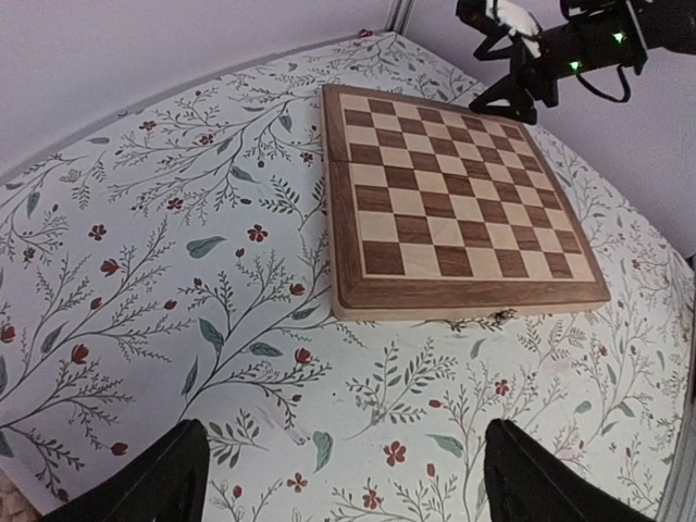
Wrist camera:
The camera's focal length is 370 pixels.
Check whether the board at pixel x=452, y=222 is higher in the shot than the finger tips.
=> Yes
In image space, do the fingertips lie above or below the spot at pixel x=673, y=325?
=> Below
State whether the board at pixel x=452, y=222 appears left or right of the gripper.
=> Right
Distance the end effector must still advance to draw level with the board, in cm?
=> 23.8 cm
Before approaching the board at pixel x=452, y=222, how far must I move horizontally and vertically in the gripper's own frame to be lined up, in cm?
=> 9.4 cm to the right, then 2.3 cm down
